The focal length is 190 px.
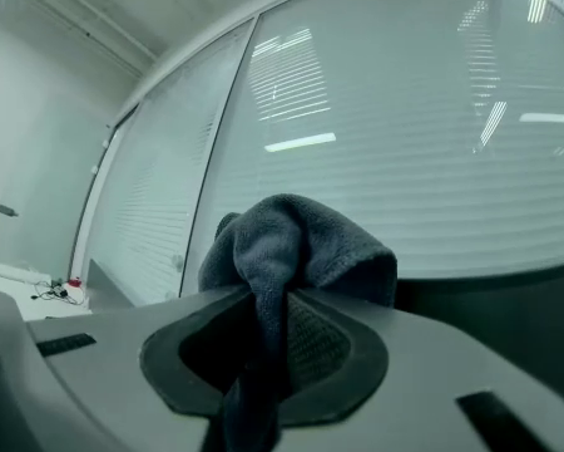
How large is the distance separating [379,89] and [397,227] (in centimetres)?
28.4

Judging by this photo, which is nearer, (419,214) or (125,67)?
(419,214)

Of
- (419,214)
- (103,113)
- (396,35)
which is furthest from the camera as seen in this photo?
(103,113)

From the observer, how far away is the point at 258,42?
562 millimetres

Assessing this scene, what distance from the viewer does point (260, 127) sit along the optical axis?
438mm

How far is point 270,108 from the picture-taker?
437mm

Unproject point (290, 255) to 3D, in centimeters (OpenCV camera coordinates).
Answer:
(0.4, 1.6, 10.1)

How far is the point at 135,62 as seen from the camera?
1.70 metres

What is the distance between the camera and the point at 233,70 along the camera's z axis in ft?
1.84

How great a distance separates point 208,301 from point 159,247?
0.57 m

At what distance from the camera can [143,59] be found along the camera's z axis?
1.73m

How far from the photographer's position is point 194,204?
1.544 feet

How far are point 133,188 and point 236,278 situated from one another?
0.97 metres

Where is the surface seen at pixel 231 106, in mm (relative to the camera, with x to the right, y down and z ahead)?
(-163, -383, 519)

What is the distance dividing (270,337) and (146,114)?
5.191 ft

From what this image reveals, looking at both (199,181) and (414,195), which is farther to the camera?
(199,181)

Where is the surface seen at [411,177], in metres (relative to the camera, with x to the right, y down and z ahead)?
(0.208, -0.069, 0.265)

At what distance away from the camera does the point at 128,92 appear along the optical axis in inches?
73.41

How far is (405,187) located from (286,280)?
0.27 metres

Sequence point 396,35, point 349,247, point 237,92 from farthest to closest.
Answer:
1. point 237,92
2. point 396,35
3. point 349,247

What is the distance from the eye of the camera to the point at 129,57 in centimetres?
158.6

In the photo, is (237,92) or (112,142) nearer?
(237,92)

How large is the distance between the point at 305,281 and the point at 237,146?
0.45 metres
